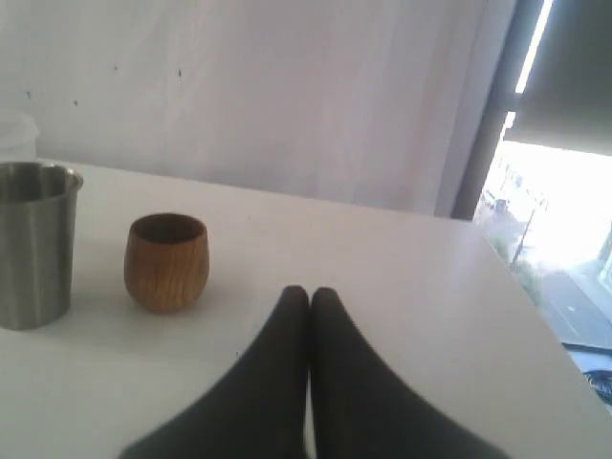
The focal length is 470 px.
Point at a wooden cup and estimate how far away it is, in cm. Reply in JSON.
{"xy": [166, 267], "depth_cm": 41.5}
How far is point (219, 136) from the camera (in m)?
0.758
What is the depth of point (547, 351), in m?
0.481
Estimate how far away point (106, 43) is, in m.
0.708
